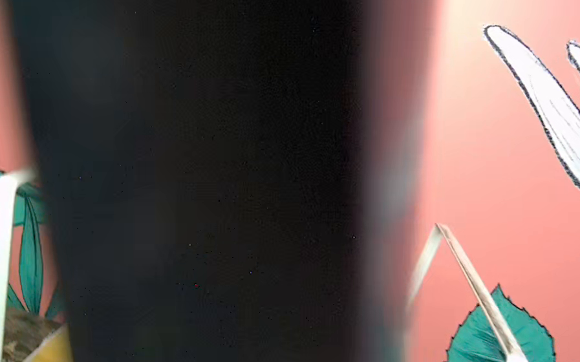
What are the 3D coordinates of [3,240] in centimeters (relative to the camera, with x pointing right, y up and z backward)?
(-16.4, -3.2, -24.2)

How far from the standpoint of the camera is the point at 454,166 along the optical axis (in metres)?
0.566

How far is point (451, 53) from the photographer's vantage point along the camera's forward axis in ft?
1.770

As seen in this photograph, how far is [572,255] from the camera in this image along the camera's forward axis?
0.571m

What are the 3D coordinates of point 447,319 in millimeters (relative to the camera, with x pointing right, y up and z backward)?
(220, -183, -609)

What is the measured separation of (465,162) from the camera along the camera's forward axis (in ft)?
1.850

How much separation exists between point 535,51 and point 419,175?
0.184 m

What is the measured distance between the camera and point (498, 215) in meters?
0.573

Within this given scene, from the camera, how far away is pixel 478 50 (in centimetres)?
53.6

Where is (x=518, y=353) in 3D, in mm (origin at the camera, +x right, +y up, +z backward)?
(118, -85, -226)

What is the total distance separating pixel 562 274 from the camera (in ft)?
1.894

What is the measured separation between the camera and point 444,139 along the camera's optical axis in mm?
561

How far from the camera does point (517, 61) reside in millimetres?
534
